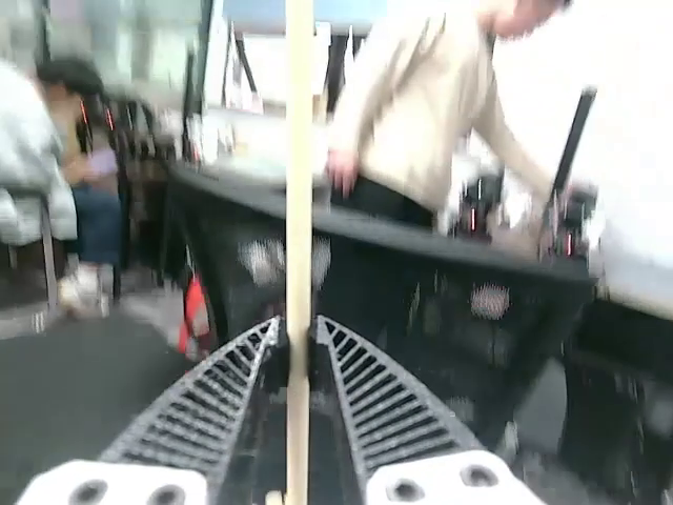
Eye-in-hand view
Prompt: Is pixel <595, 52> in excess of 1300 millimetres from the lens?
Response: yes

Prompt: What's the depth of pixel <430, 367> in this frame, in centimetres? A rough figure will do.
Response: 49 centimetres

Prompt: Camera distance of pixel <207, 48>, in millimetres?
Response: 2666 millimetres

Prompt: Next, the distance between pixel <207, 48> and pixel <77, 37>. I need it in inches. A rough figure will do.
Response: 27 inches

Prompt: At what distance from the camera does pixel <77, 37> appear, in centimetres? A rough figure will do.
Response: 257 centimetres

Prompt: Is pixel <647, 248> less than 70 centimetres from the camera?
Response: no

